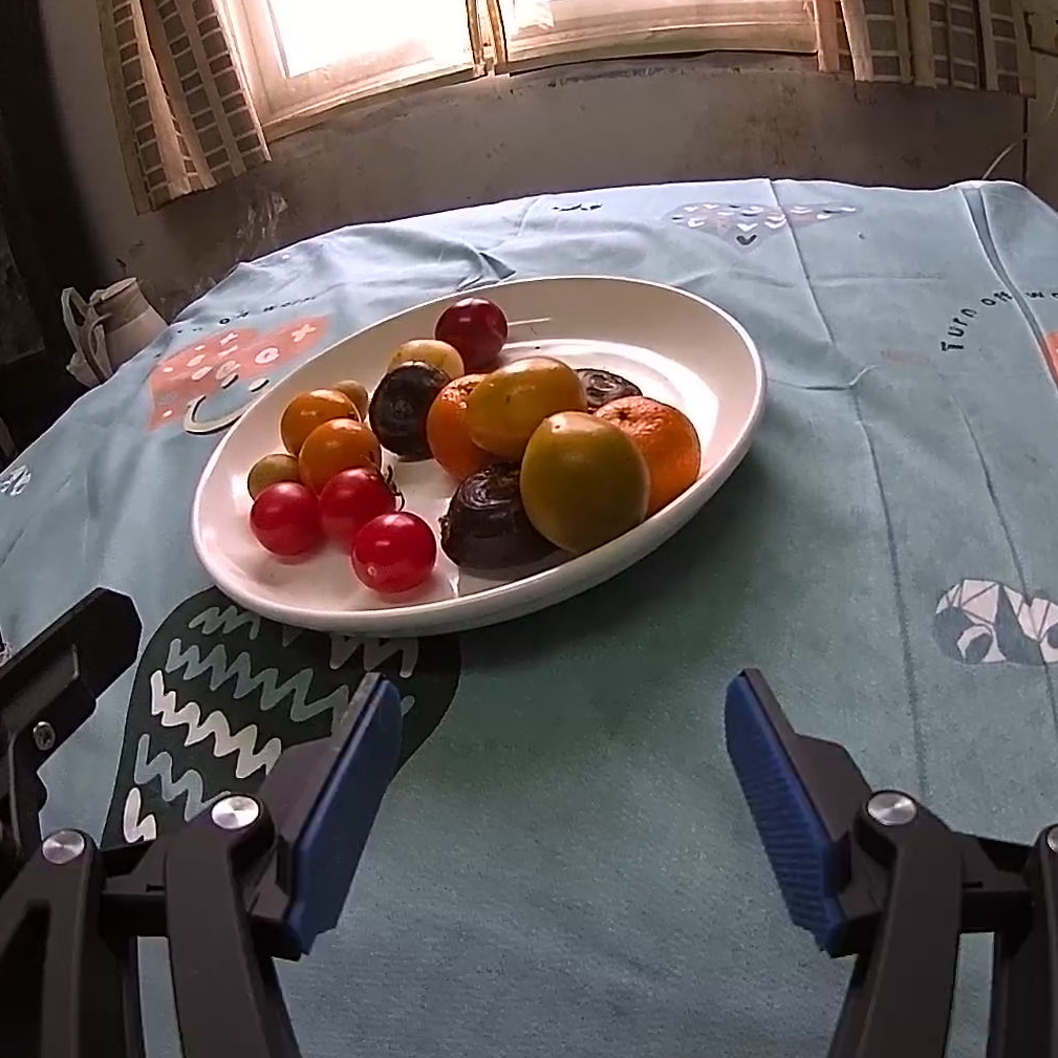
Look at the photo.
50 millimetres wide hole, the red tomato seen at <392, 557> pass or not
Yes.

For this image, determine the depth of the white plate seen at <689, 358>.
292 millimetres.

